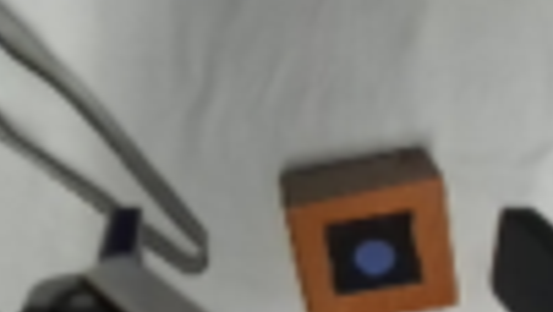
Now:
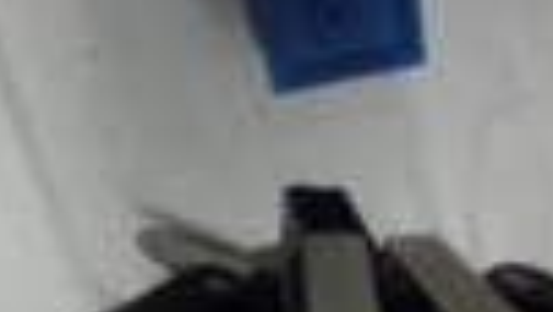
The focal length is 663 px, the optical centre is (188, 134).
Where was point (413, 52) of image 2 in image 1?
out of view
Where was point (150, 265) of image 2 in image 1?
out of view
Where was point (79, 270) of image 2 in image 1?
out of view
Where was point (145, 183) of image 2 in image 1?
out of view
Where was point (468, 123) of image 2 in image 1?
out of view
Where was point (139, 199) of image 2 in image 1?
out of view
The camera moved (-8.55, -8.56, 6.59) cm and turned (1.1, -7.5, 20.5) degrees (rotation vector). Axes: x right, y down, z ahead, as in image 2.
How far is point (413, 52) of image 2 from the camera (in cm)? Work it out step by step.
Match in image 1: out of view, so can't triangulate
Depth by eye: about 23.5 cm
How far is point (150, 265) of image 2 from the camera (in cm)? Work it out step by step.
Match in image 1: out of view, so can't triangulate
Depth by eye: about 32.5 cm
